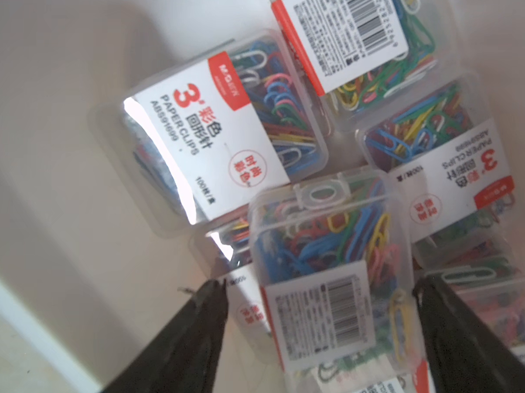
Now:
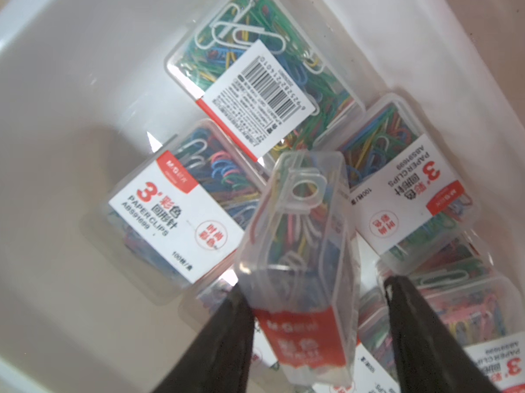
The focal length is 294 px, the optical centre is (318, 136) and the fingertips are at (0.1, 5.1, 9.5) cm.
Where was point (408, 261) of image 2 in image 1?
[437, 254]
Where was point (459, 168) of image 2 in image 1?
[517, 162]
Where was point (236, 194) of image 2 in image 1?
[283, 130]
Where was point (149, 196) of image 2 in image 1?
[188, 102]
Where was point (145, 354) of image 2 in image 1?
[145, 286]
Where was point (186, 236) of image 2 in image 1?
[219, 161]
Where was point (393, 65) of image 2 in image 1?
[481, 33]
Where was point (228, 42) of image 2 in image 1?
out of view
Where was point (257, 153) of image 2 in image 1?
[325, 86]
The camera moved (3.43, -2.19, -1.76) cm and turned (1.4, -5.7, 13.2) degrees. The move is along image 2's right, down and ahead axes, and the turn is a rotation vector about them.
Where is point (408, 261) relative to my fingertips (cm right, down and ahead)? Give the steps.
Match in image 1: (437, 254)
Lens distortion: small
Without the rotation = (437, 254) rotated by (-1.4, 5.7, -13.2) degrees = (500, 233)
Parallax in x = 500 − 408 = 92 px
Pixels from centre = 500 − 318 = 182 px
Depth = (focal length × move right − pixels from centre × move ahead) / parallax = (294 × 3.43 − 182 × (-1.76)) / 92 = (1008.42 − (-320.32)) / 92 = 1328.74 / 92 = 14.4 cm
Right of the camera ≈ 4.4 cm
Down from the camera ≈ 5.7 cm
From the fingertips = (right, down, depth) − fingertips = (4.4, 5.7, 14.4) − (0.1, 5.1, 9.5) = (4.3, 0.6, 4.9) cm
Would closing now pinch that exact spot? no
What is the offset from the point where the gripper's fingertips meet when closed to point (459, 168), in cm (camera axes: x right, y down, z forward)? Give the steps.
Match in image 1: (517, 162)
Lens distortion: small
Without the rotation = (517, 162) rotated by (-1.4, 5.7, -13.2) degrees = (564, 118)
Parallax in x = 564 − 459 = 105 px
Pixels from centre = 564 − 318 = 246 px
Depth = (focal length × move right − pixels from centre × move ahead) / parallax = (294 × 3.43 − 246 × (-1.76)) / 105 = (1008.42 − (-432.96)) / 105 = 1441.38 / 105 = 13.7 cm
Right of the camera = (x − centre x) × depth / focal length = (459 − 318) × 13.7 / 294 = 6.6 cm
Down from the camera = (y − centre y) × depth / focal length = (168 − 136) × 13.7 / 294 = 1.5 cm
From the fingertips = (right, down, depth) − fingertips = (6.6, 1.5, 13.7) − (0.1, 5.1, 9.5) = (6.5, -3.6, 4.2) cm
Would closing now pinch that exact spot? no
